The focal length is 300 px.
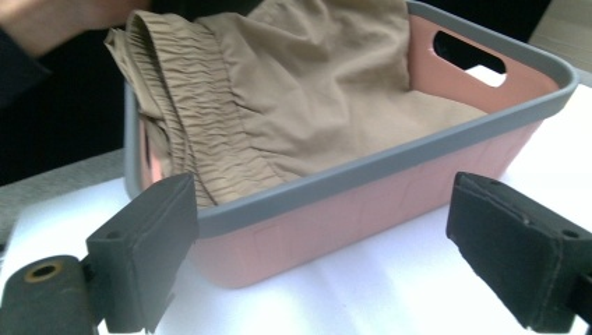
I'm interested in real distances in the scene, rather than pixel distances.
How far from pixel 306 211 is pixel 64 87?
107.3cm

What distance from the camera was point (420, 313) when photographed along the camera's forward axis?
173 mm

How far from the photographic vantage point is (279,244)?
16.3 centimetres

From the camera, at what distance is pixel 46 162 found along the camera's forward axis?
3.470 ft

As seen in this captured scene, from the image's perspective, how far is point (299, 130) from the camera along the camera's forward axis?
0.763 feet

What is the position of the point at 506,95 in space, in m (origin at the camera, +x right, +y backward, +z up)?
(0.159, -0.225, 0.055)

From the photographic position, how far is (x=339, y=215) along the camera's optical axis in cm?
16.6

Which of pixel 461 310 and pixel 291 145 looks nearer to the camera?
pixel 461 310

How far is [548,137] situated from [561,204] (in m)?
0.080

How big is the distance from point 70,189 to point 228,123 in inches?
50.69

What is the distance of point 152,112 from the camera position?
19.3 cm

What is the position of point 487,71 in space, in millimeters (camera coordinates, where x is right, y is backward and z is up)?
(228, -354, 114)

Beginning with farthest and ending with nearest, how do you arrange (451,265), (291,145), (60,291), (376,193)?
(291,145), (451,265), (376,193), (60,291)

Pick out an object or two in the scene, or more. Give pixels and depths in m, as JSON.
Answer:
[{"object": "cloth", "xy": [279, 98], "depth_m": 0.247}, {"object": "pink outer wall", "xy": [363, 217], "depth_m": 0.179}]

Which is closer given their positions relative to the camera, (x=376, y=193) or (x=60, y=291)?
(x=60, y=291)

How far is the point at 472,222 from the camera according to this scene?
0.275 feet

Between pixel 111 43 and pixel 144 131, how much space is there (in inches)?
2.96

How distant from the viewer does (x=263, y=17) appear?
25.4 cm
